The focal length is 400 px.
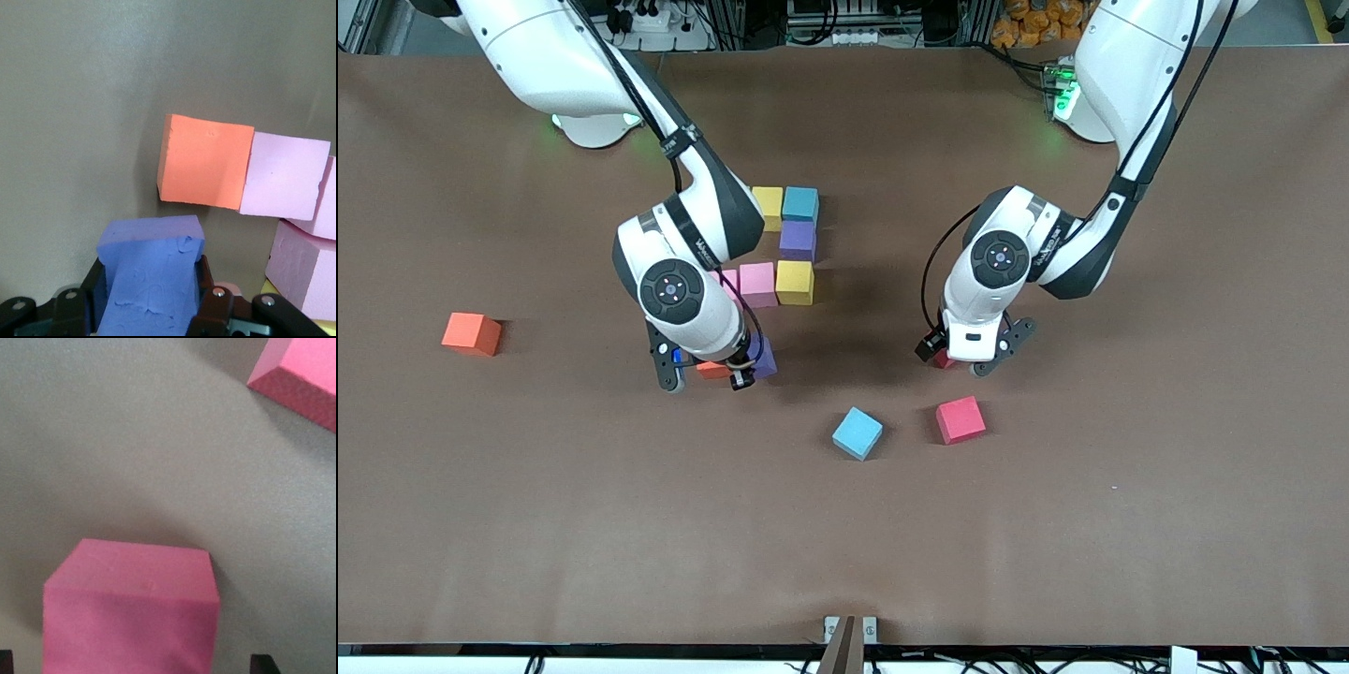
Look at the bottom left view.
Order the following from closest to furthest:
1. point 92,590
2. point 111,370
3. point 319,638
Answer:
point 92,590 < point 111,370 < point 319,638

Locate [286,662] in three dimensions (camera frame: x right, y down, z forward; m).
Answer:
(0.060, 0.078, 0.200)

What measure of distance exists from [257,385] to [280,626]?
0.114 metres

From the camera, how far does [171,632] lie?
5.23 inches

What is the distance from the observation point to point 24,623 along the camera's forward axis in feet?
0.647

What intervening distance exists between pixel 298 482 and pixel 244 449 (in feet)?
0.094

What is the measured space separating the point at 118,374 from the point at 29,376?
0.128 ft

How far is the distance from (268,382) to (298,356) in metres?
0.029

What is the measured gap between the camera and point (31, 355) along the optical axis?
0.568 feet

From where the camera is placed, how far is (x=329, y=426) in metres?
0.168

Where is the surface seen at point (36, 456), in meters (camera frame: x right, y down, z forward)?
(-0.059, -0.022, 0.181)

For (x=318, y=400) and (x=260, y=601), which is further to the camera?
(x=260, y=601)

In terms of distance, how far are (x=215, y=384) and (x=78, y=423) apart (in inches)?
2.44

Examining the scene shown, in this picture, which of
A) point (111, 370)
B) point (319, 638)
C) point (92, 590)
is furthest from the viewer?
point (319, 638)

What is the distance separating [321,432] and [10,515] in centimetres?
14.5

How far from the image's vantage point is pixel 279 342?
0.138m

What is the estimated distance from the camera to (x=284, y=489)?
0.183 meters

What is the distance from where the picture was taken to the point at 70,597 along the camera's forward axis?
0.431ft

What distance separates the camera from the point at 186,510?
18.5cm

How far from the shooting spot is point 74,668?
0.443ft

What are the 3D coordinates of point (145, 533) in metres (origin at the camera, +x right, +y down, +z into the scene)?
(-0.011, 0.013, 0.188)

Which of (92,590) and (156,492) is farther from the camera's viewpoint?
(156,492)
